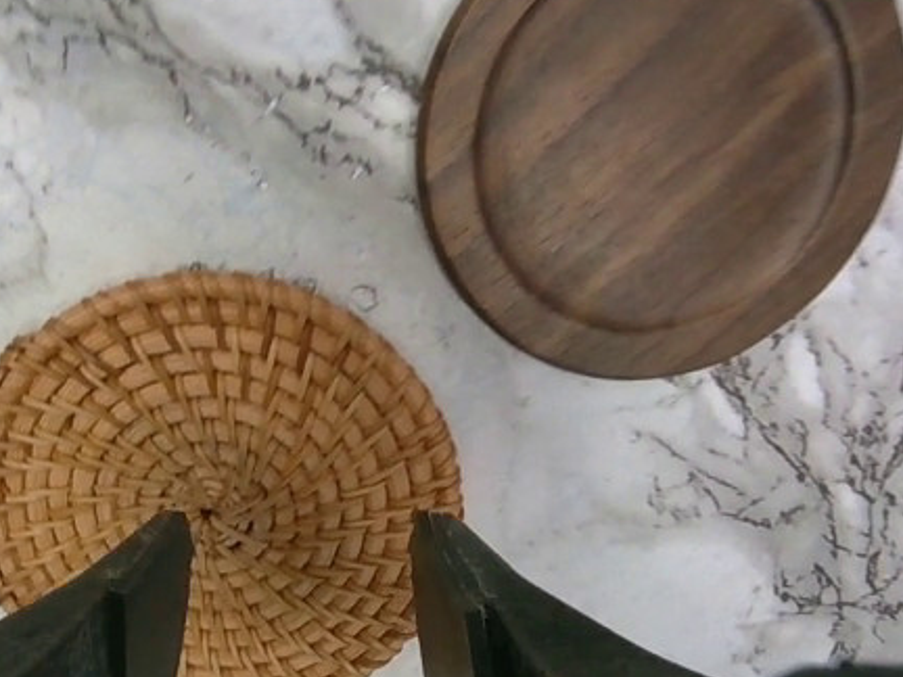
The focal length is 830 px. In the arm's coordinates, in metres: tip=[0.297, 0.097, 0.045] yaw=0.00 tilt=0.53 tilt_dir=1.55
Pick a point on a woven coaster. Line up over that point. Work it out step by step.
Woven coaster: pixel (210, 441)
Spot straight below the gripper: (302, 469)
Error right in the picture ~ -0.019 m
Error up in the picture ~ 0.007 m
Picture right, in the arm's axes = (cos(yaw), sin(yaw)) = (cos(0.00), sin(0.00)) = (1.000, 0.000)
Picture up, in the arm's axes = (-sin(yaw), cos(yaw)) = (0.000, 1.000)
Move = error right * picture right + error up * picture up = -0.019 * (1.000, 0.000) + 0.007 * (0.000, 1.000) = (-0.019, 0.007) m
Target = tip + move = (0.297, 0.097) + (-0.019, 0.007) = (0.278, 0.104) m
Distance to move = sqrt((-0.019)**2 + 0.007**2) = 0.02025 m
Lined up already (within 0.02 m)? 0.02025 >= 0.02, so no
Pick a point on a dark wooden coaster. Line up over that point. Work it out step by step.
Dark wooden coaster: pixel (663, 138)
Spot straight below the gripper: (302, 469)
Error right in the picture ~ 0.066 m
Error up in the picture ~ 0.067 m
Picture right, in the arm's axes = (cos(yaw), sin(yaw)) = (cos(0.00), sin(0.00)) = (1.000, 0.000)
Picture up, in the arm's axes = (-sin(yaw), cos(yaw)) = (0.000, 1.000)
Move = error right * picture right + error up * picture up = 0.066 * (1.000, 0.000) + 0.067 * (0.000, 1.000) = (0.066, 0.067) m
Target = tip + move = (0.297, 0.097) + (0.066, 0.067) = (0.363, 0.164) m
Distance to move = sqrt(0.066**2 + 0.067**2) = 0.094 m
Lined up already (within 0.02 m)? 0.094 >= 0.02, so no
